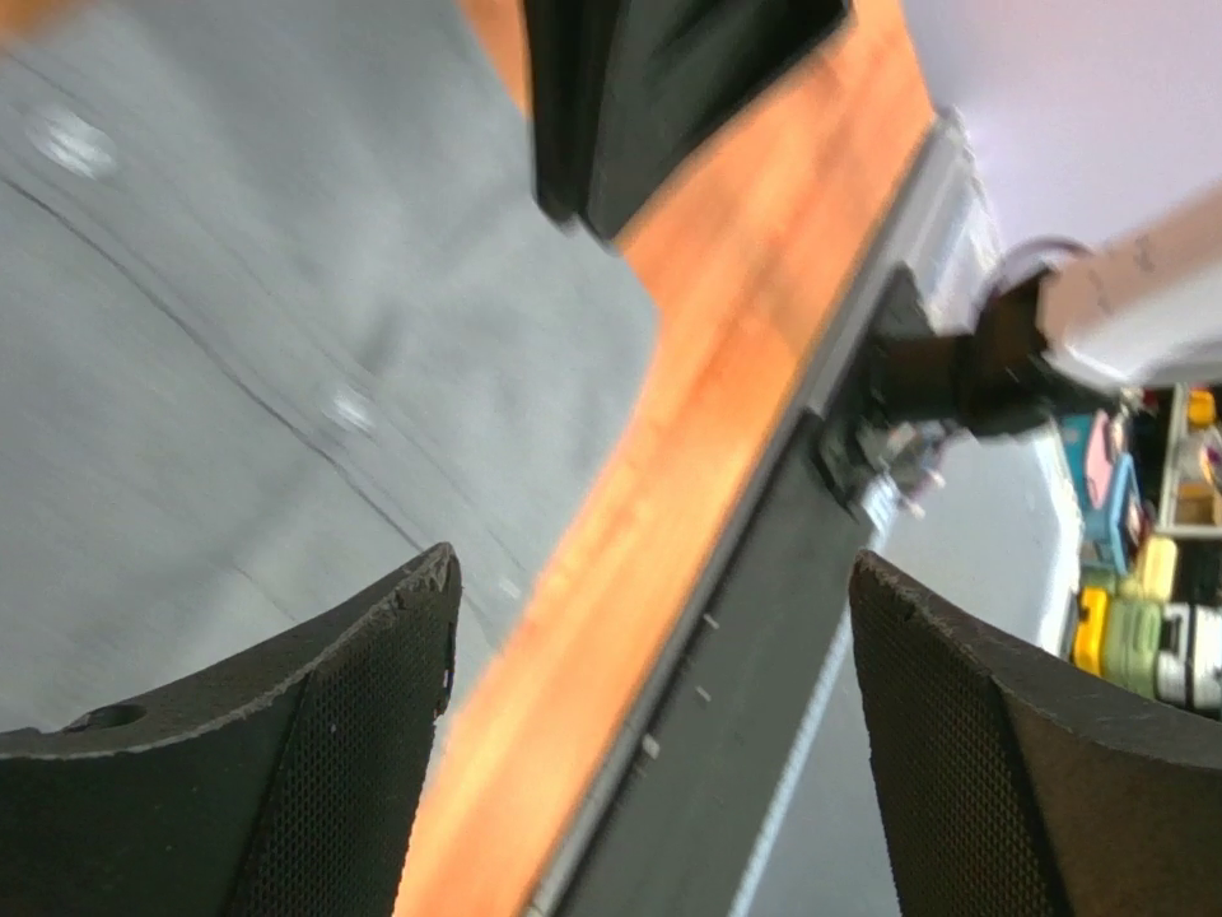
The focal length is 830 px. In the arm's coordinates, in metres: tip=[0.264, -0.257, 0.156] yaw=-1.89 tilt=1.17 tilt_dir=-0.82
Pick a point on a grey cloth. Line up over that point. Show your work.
Grey cloth: at (239, 358)
Going straight down, the gripper lands at: (268, 546)
Error right in the picture ≈ -0.012 m
Error up in the picture ≈ 0.056 m
Picture right, in the arm's axes = (cos(yaw), sin(yaw)) = (cos(-1.89), sin(-1.89)) = (-0.314, -0.949)
Picture up, in the arm's axes = (-sin(yaw), cos(yaw)) = (0.949, -0.314)
Move = error right × picture right + error up × picture up = -0.012 × (-0.314, -0.949) + 0.056 × (0.949, -0.314) = (0.057, -0.006) m
Goal = tip + move = (0.264, -0.257) + (0.057, -0.006) = (0.321, -0.263) m
Distance to move = √(0.057² + (-0.006)²) = 0.057 m
Lined up before moving (within 0.02 m)? 0.057 ≥ 0.02, so no
